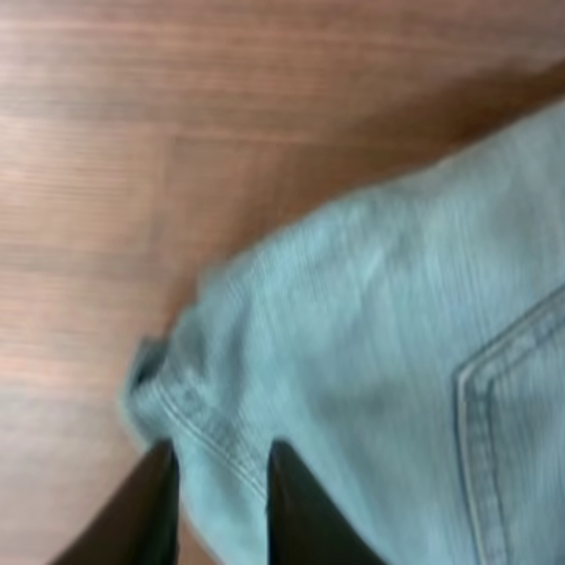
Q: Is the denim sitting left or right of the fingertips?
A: Right
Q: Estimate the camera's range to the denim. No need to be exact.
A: Approx. 17 cm
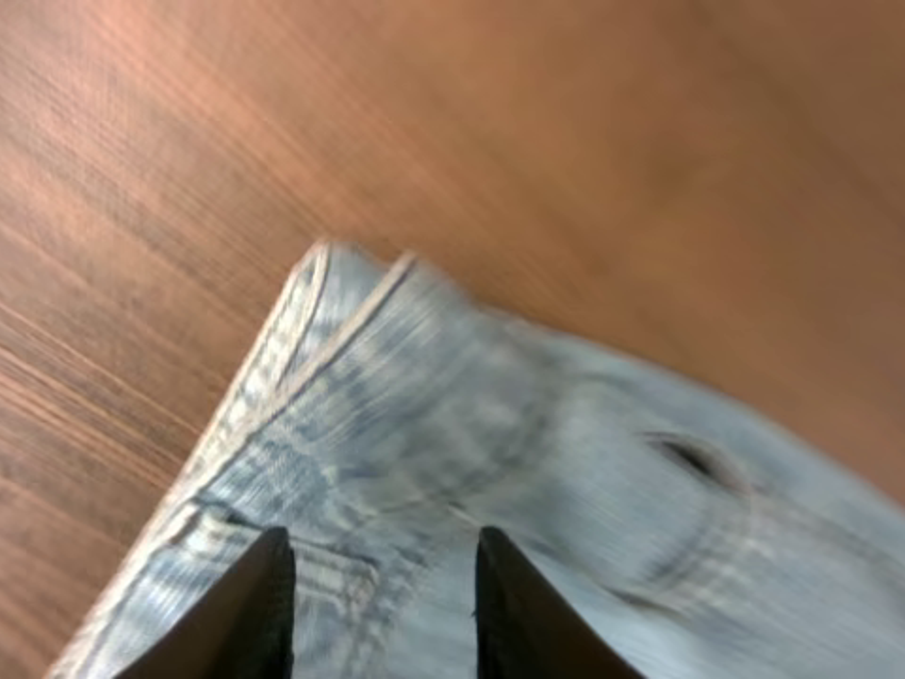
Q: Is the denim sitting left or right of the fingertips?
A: Right
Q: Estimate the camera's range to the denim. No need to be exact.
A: Approx. 19 cm
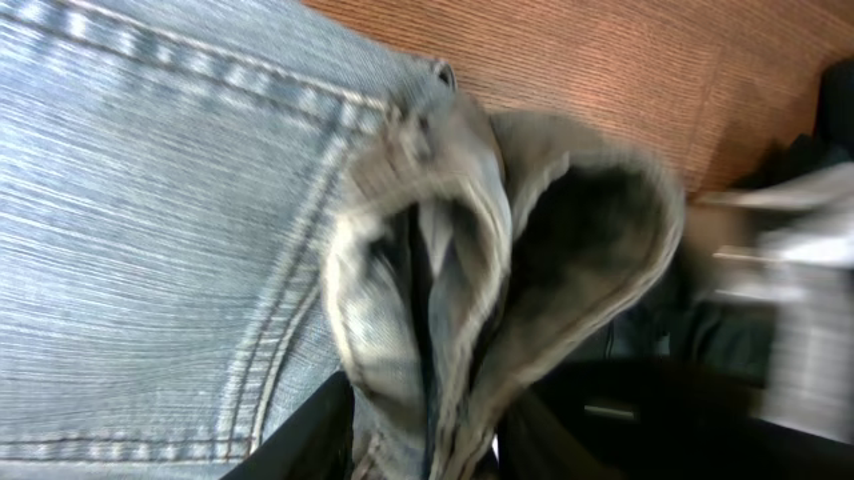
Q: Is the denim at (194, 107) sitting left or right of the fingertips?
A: Left
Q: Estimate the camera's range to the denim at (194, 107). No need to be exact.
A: Approx. 16 cm
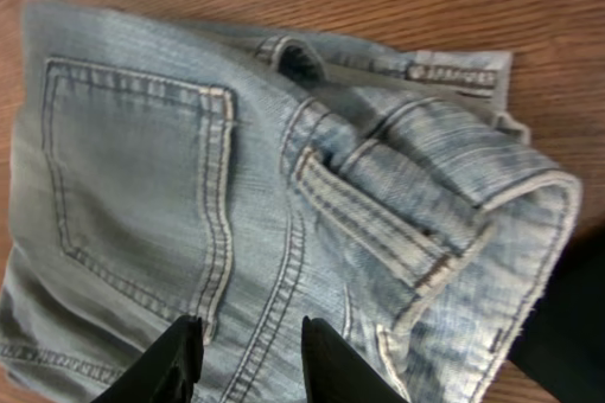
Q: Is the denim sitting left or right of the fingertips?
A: Right
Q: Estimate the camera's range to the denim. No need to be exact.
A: Approx. 18 cm
